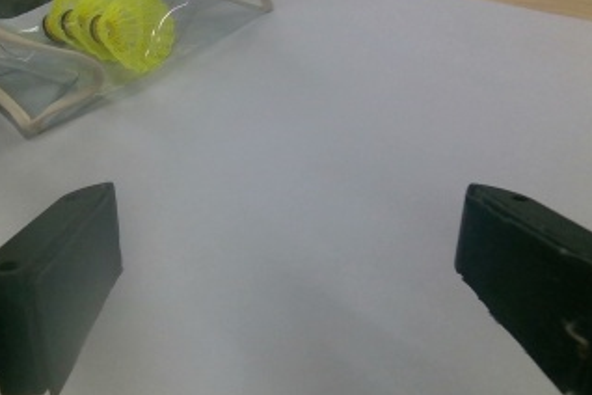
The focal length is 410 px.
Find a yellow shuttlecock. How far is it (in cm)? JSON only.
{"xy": [134, 25], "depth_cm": 31.6}
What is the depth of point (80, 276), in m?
0.08
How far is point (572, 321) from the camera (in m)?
0.07
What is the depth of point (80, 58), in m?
0.29
